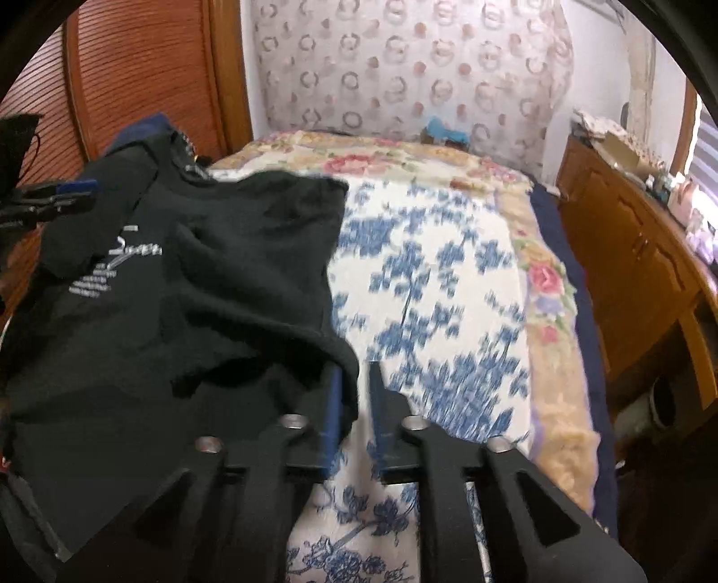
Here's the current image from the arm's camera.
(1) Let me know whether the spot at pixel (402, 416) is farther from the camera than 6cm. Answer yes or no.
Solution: Yes.
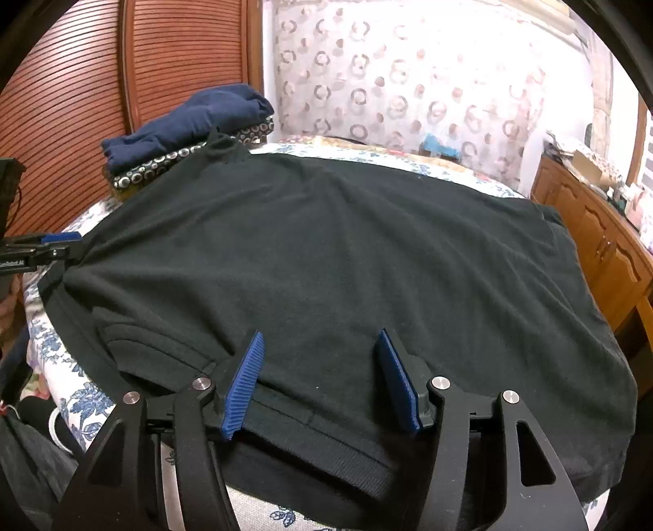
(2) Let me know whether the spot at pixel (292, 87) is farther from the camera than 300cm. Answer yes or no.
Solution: No.
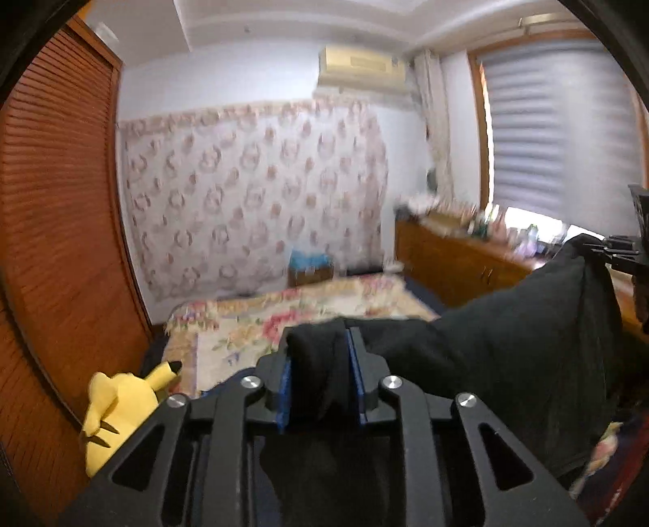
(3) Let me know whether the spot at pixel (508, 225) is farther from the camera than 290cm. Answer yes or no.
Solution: No.
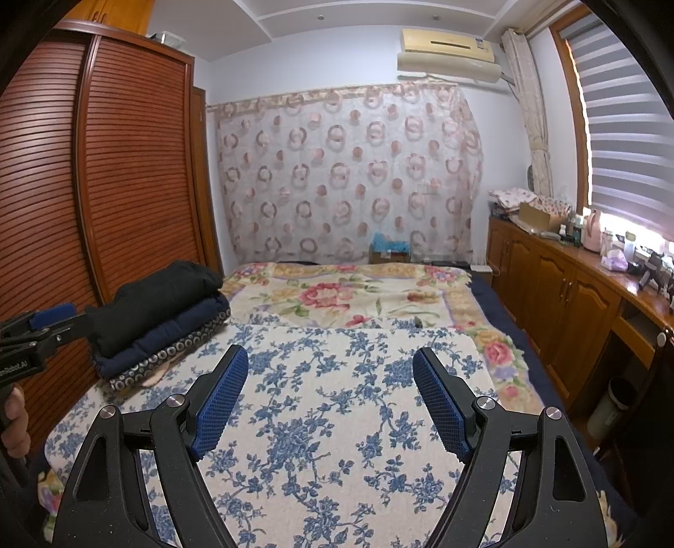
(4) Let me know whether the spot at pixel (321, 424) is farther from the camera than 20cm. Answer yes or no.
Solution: Yes.
